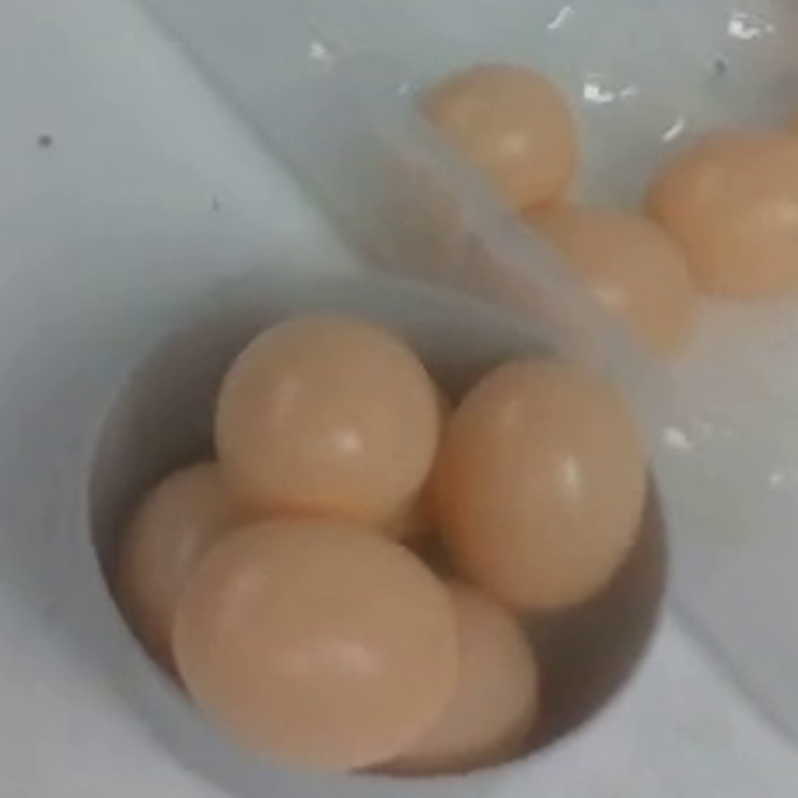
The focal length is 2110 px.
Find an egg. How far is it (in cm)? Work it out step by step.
Pixel: (316, 635)
Edge pixels: (173, 644), (456, 644)
Apparent size = 456 - 173 = 283 px
True size ≈ 5.4 cm
Depth = focal length · true size / apparent size = 2110 · 5.4 / 283 = 40.3 cm
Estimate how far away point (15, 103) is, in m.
0.539
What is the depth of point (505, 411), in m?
0.426
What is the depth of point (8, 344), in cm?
48.7
